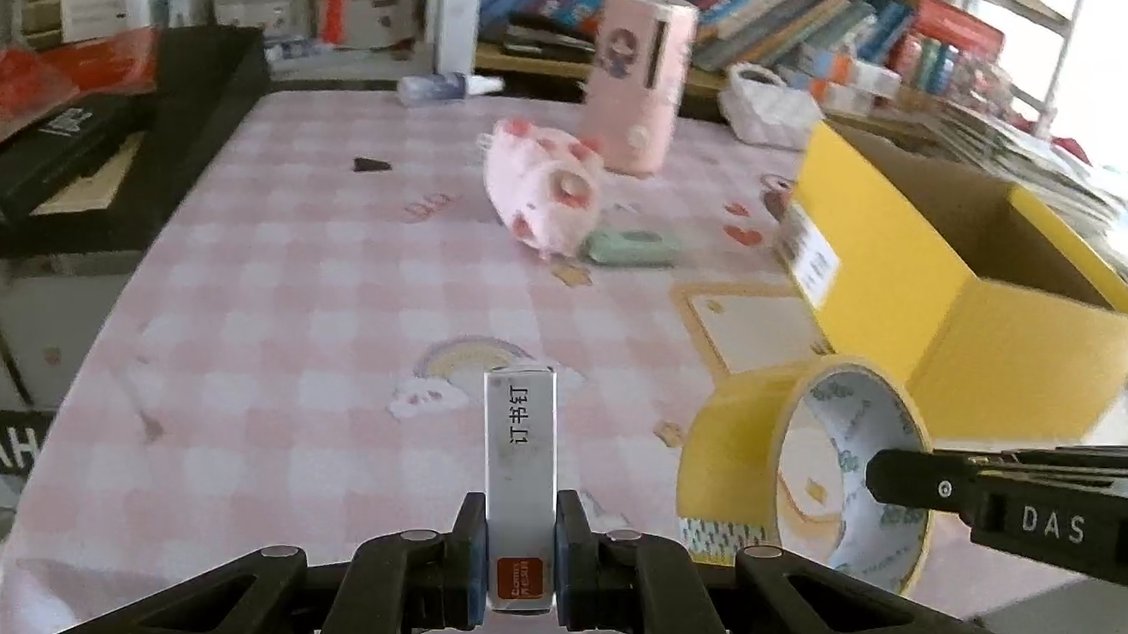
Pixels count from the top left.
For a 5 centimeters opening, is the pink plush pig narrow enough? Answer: no
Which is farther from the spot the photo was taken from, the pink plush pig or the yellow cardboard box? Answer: the pink plush pig
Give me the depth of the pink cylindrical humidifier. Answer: 47.8 centimeters
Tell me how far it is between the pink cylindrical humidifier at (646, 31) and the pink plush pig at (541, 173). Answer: 19.4 centimeters
